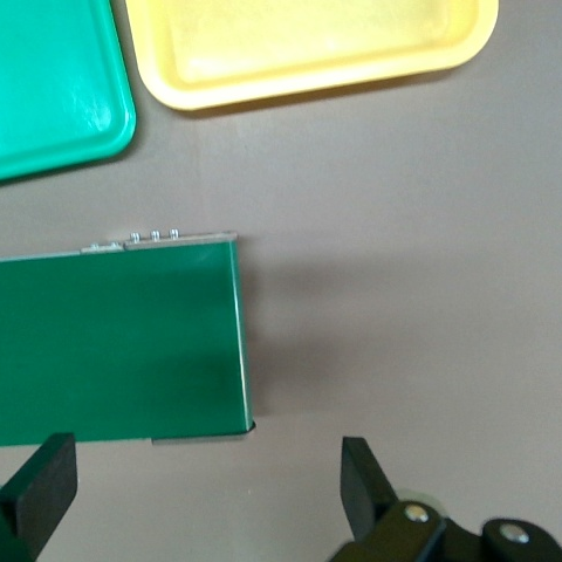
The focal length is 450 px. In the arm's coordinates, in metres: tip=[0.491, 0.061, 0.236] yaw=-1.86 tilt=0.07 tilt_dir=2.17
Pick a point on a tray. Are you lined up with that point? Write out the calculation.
Tray: at (207, 53)
Where the gripper would land: (237, 321)
Error right in the picture ≈ -0.024 m
Error up in the picture ≈ 0.206 m
Picture right, in the arm's axes = (cos(yaw), sin(yaw)) = (cos(-1.86), sin(-1.86)) = (-0.285, -0.958)
Picture up, in the arm's axes = (-sin(yaw), cos(yaw)) = (0.958, -0.285)
Move = error right · picture right + error up · picture up = -0.024 · (-0.285, -0.958) + 0.206 · (0.958, -0.285) = (0.204, -0.036) m
Goal = tip + move = (0.491, 0.061) + (0.204, -0.036) = (0.695, 0.025) m
Length of the move = √(0.204² + (-0.036)²) = 0.207 m
Lined up (within 0.02 m)? 0.207 ≥ 0.02, so no
